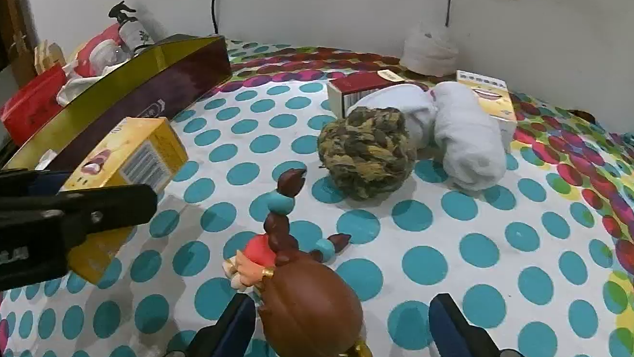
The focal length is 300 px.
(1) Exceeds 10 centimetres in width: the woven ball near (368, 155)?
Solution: No.
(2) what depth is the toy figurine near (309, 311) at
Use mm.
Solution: That's 94 millimetres.
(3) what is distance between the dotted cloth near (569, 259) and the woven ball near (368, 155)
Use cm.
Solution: It comes to 14 centimetres.
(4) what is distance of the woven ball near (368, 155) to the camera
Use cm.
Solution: Close to 15 centimetres.
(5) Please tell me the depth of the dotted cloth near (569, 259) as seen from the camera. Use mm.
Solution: 144 millimetres or so.
